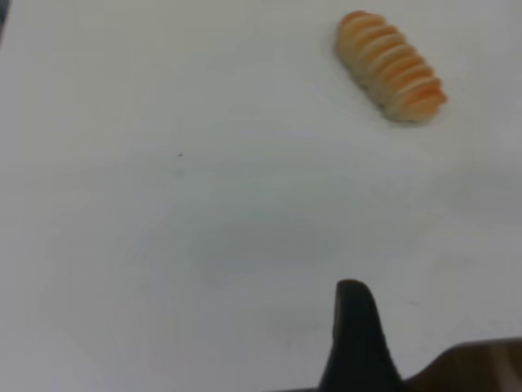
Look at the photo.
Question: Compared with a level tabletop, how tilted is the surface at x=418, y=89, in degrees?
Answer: 19 degrees.

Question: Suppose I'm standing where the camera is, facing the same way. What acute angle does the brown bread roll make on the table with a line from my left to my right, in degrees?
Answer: 63 degrees.

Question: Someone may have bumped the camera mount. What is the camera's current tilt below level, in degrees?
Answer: 63 degrees.

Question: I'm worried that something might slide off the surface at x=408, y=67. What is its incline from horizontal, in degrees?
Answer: 3 degrees.

